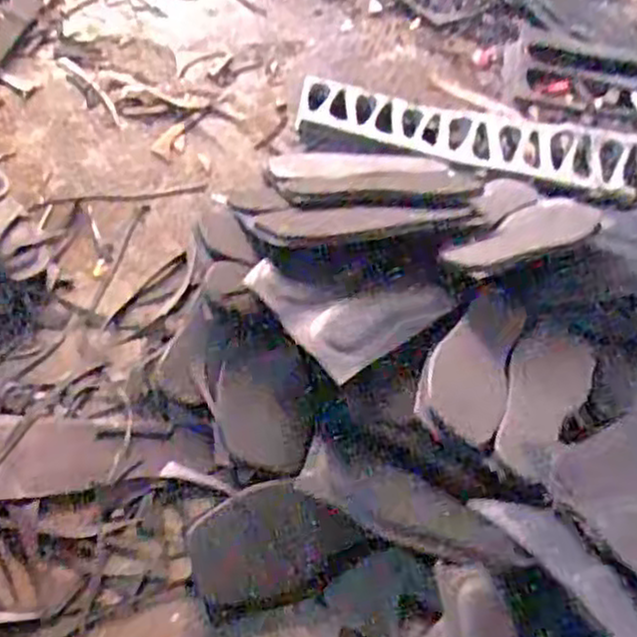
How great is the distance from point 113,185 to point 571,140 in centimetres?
64.0

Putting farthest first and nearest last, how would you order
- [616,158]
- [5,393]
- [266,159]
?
[616,158]
[266,159]
[5,393]

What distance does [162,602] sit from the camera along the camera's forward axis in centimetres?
66.3

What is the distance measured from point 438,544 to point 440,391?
0.516ft

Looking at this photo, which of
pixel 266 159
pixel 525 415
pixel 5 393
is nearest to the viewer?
pixel 5 393

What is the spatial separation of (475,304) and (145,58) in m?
0.566

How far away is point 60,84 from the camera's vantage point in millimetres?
986

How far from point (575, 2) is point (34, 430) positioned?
46.84 inches

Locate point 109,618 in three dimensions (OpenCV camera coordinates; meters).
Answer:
(-0.183, 0.264, 0.641)

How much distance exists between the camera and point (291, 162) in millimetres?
1008

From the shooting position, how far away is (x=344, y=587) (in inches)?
26.94

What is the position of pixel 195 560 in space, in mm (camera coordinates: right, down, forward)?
(-114, 223, 688)

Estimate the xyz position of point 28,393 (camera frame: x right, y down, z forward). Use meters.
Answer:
(-0.291, 0.075, 0.727)

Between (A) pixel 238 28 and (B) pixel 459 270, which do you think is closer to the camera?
(B) pixel 459 270

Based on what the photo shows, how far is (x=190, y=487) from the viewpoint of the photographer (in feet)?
2.356

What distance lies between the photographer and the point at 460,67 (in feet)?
4.031

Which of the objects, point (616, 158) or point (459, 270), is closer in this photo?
point (459, 270)

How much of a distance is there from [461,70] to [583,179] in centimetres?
25.8

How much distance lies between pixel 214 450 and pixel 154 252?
0.876ft

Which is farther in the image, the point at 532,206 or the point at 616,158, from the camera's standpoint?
the point at 616,158

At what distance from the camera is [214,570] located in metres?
0.686

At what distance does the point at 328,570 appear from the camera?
691 millimetres

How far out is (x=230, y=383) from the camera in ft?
2.531
